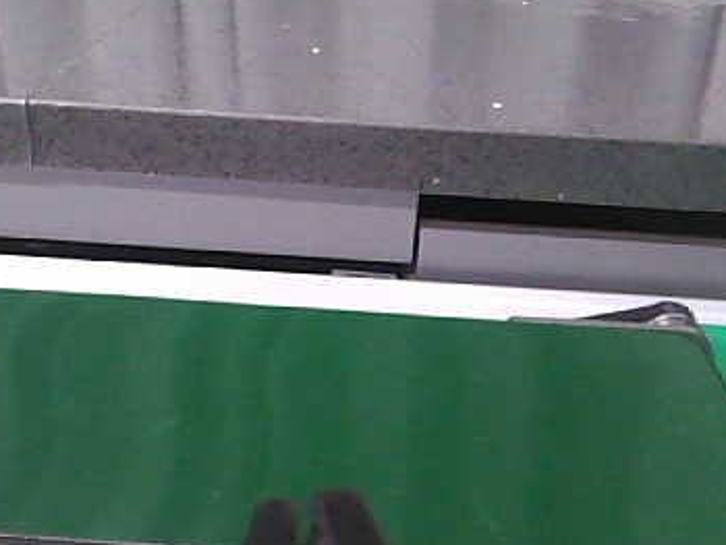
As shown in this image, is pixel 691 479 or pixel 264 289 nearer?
pixel 691 479

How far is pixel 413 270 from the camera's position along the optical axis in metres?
0.611

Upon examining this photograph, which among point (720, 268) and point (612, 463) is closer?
point (612, 463)

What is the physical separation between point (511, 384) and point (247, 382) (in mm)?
94

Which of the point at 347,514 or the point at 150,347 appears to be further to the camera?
the point at 150,347

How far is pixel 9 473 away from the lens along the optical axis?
0.987 feet

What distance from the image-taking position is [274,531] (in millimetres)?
102

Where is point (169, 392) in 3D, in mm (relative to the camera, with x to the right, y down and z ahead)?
(-67, 41, 347)

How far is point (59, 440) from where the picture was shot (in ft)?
1.043

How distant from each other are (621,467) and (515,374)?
2.33 inches

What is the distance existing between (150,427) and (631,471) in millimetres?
153

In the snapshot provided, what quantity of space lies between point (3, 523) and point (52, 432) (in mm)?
46

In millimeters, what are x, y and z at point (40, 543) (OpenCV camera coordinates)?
(-89, 75, 276)

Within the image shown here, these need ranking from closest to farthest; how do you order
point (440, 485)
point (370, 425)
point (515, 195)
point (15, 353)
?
point (440, 485)
point (370, 425)
point (15, 353)
point (515, 195)

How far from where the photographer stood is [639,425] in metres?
0.348

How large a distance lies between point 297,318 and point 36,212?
26.1 cm

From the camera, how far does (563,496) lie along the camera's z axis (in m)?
0.311

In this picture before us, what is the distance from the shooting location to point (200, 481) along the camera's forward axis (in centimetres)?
30.5

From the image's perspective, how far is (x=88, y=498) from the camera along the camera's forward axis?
0.294 meters

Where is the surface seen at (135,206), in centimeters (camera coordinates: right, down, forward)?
(-13.3, -3.9, 59.1)

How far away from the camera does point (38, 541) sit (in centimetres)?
27.6

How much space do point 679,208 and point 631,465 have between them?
0.272 meters

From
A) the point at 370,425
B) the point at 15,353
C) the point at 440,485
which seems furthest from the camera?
the point at 15,353
